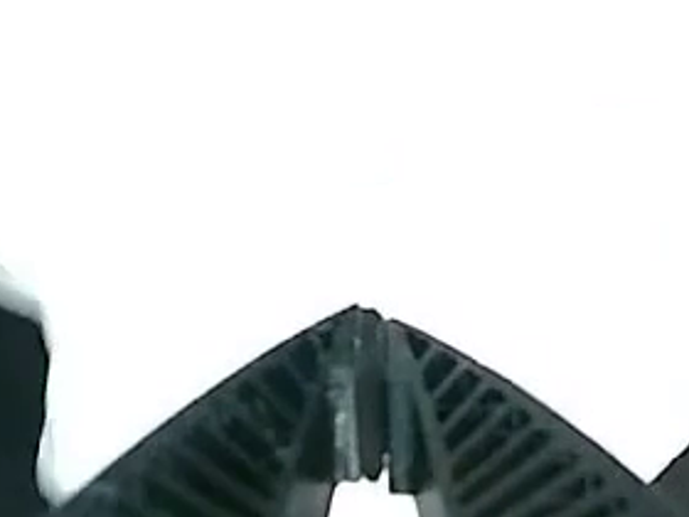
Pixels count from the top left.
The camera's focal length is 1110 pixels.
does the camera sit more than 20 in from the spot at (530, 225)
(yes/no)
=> no
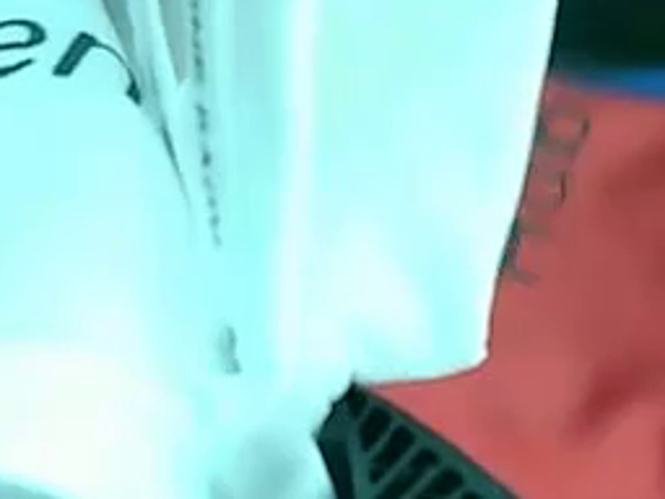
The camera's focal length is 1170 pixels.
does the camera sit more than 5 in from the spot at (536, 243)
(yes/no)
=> yes
